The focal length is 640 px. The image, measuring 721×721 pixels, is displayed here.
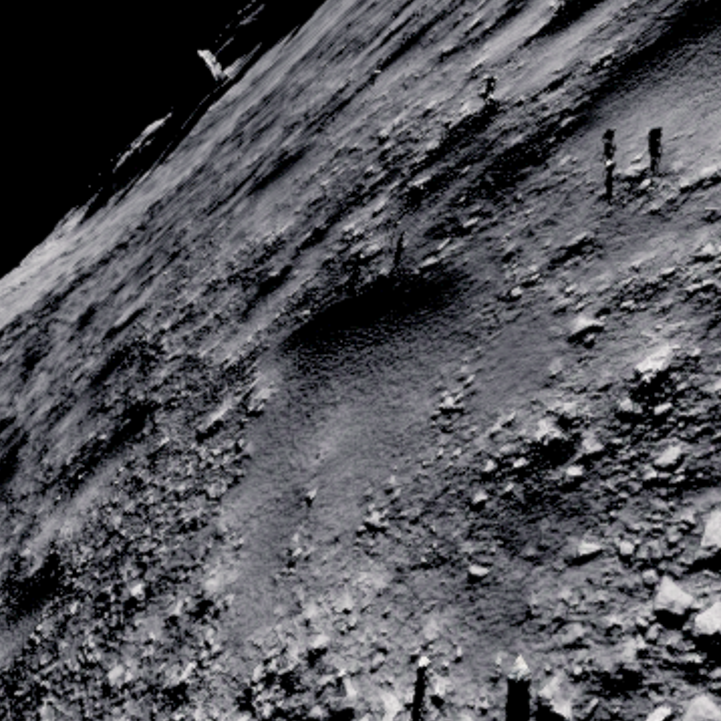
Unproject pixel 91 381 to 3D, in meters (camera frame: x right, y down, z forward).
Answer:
(-2.55, 0.20, 6.77)

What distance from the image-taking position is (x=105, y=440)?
187 inches

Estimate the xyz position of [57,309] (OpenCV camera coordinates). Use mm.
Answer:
(-6977, -1232, 16527)

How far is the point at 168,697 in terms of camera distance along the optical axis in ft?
6.63

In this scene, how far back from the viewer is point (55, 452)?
19.3 feet

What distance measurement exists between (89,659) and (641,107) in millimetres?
2820

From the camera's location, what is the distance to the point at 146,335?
6.14 meters

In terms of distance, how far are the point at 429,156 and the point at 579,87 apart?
98 cm

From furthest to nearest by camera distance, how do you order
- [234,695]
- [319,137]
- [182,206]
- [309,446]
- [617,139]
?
[182,206], [319,137], [309,446], [617,139], [234,695]

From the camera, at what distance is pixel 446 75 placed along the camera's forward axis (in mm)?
4081

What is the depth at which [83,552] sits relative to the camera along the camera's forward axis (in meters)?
3.55

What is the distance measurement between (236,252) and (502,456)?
429cm

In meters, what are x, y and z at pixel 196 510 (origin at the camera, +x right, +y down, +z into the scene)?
(-0.64, 0.60, 2.74)

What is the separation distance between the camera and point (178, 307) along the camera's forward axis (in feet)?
19.2

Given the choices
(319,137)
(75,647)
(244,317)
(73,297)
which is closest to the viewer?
(75,647)

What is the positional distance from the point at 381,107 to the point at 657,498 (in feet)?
14.2

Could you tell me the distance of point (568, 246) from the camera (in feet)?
5.92

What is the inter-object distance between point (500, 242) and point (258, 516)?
4.08ft

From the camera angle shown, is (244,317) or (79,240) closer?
(244,317)

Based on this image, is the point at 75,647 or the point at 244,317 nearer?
the point at 75,647

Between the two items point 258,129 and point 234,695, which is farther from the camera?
point 258,129

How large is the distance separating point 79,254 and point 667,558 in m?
27.3

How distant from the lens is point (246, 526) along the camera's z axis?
2306mm
